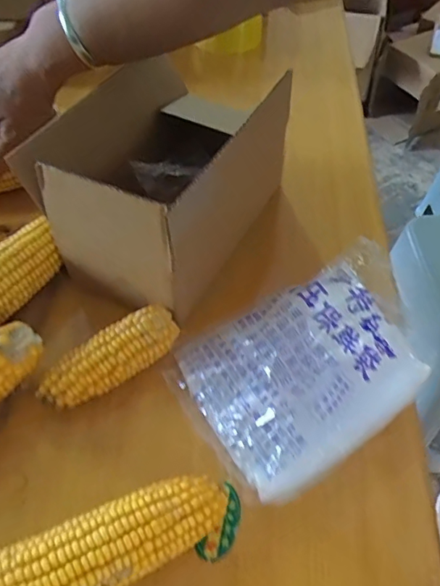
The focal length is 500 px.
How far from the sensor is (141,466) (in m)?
0.355

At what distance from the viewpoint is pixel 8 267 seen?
399 mm

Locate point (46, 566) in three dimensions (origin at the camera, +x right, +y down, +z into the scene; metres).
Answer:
(-0.092, 0.145, 0.274)

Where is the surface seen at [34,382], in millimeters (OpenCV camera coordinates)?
(-138, 67, 387)

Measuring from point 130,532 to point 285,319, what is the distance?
0.167 m

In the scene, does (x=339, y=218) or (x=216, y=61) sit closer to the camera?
(x=339, y=218)

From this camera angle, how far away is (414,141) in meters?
1.635

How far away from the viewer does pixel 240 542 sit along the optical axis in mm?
318

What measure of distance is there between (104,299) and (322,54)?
0.521 meters

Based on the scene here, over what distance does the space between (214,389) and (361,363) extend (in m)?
0.107

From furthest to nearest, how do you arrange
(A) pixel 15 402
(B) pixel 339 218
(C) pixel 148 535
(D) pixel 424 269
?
(D) pixel 424 269
(B) pixel 339 218
(A) pixel 15 402
(C) pixel 148 535

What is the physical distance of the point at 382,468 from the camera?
0.344 metres

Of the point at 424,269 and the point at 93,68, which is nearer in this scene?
the point at 93,68

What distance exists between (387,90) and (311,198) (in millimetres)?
1410

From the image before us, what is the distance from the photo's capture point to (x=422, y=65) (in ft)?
5.064

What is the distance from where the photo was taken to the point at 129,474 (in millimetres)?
353

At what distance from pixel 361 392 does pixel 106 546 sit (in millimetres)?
190

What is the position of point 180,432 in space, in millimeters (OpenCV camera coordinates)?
(-28, 100, 363)

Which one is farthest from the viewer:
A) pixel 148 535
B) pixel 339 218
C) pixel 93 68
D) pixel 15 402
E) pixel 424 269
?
pixel 424 269

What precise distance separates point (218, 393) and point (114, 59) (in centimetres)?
29.2

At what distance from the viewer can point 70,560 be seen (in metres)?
0.276

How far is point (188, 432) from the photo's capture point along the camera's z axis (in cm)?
36.3

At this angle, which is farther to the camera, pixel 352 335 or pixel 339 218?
pixel 339 218
